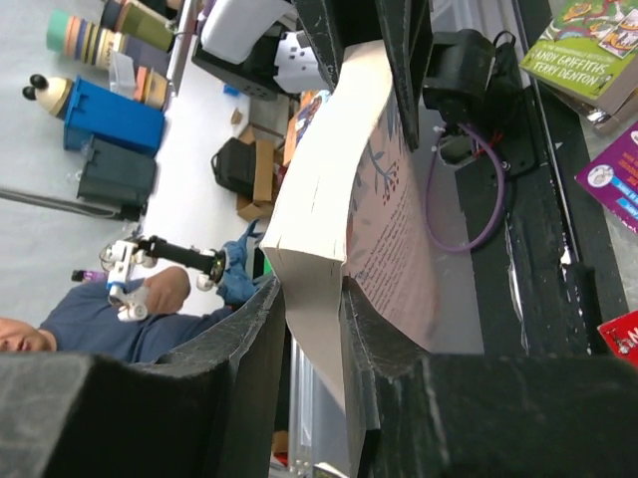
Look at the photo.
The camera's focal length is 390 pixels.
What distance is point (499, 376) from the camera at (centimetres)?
Roughly 3.2 centimetres.
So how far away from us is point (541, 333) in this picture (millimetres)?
Point (541, 333) sits about 422 millimetres away.
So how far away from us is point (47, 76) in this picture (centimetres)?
Estimated at 225.1 centimetres.
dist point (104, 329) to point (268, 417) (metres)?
Around 0.995 metres, point to point.
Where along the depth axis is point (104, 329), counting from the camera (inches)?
Estimated at 36.8 inches.
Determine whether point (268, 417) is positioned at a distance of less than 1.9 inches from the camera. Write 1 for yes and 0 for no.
0
